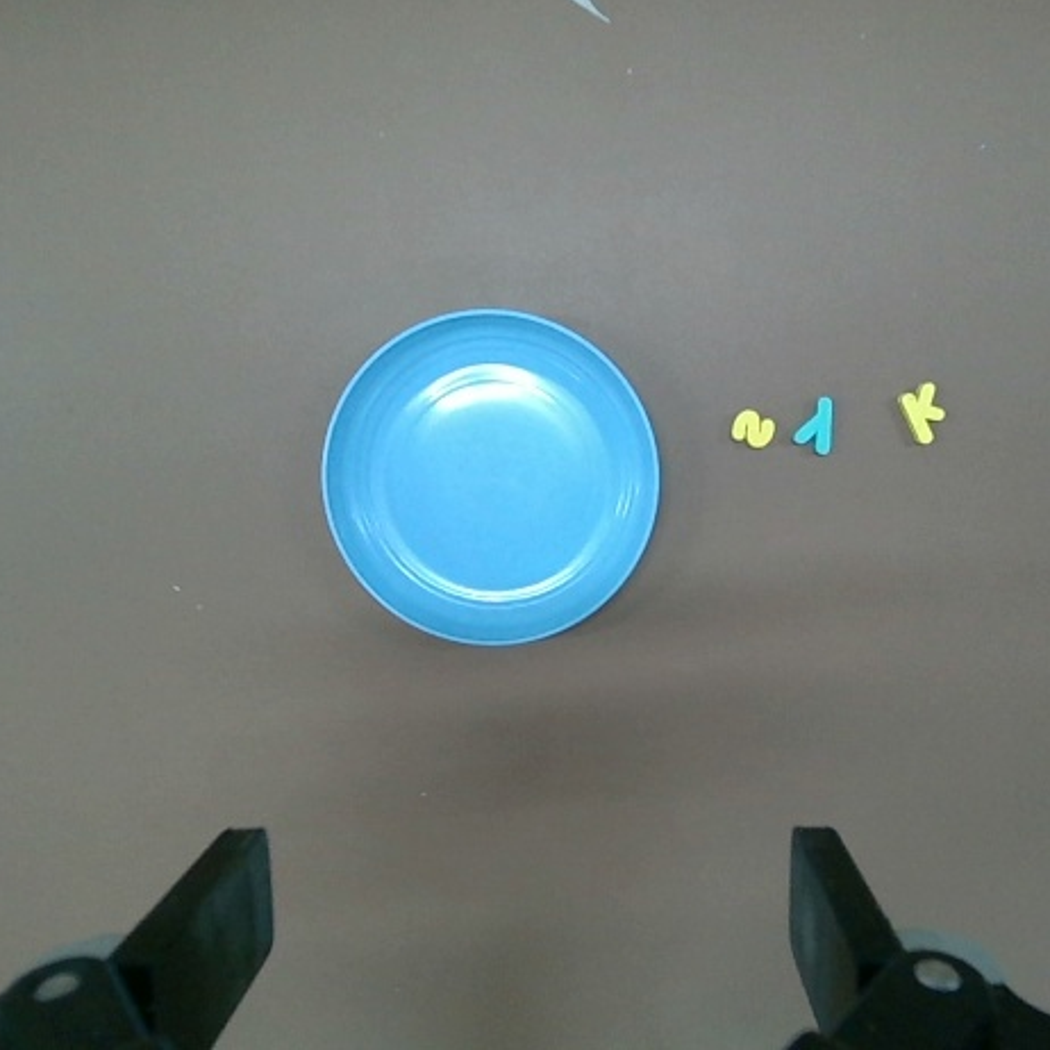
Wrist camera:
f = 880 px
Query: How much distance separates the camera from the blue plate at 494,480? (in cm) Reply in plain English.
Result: It's 53.4cm away.
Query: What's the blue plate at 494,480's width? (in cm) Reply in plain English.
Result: 19.6cm
